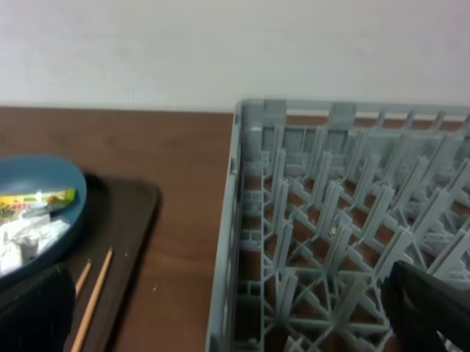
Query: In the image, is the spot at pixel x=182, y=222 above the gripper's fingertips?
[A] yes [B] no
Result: A
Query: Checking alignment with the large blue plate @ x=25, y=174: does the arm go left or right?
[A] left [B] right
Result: A
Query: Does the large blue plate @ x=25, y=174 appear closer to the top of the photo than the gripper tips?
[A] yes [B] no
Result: A
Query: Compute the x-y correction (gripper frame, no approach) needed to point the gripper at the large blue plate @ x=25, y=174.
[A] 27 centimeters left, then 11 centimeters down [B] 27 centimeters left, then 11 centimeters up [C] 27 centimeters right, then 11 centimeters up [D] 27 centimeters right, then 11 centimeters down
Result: A
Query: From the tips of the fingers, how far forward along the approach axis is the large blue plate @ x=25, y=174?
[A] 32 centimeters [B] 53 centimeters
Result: A
